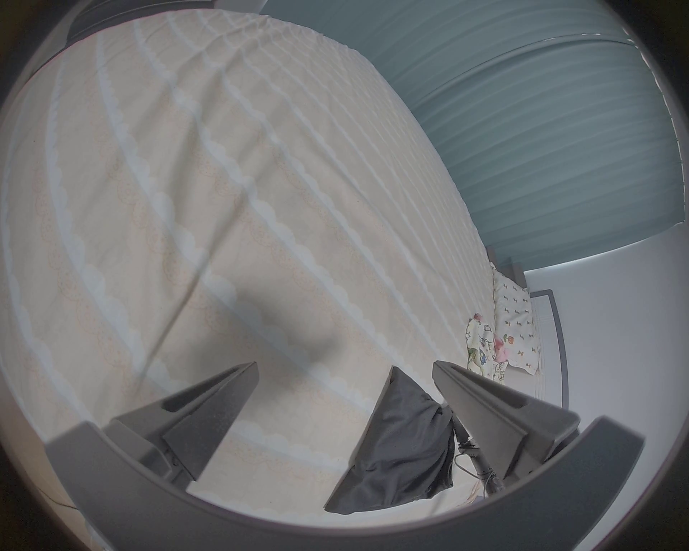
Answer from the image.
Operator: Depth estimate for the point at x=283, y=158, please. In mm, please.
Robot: I'd say 186 mm.
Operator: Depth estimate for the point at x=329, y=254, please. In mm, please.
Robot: I'd say 204 mm.
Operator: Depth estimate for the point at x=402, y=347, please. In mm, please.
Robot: I'd say 259 mm.
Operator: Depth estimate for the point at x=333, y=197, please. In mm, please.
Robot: I'd say 227 mm.
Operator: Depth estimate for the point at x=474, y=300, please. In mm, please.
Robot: I'd say 604 mm.
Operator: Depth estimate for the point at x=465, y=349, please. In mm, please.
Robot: I'd say 451 mm.
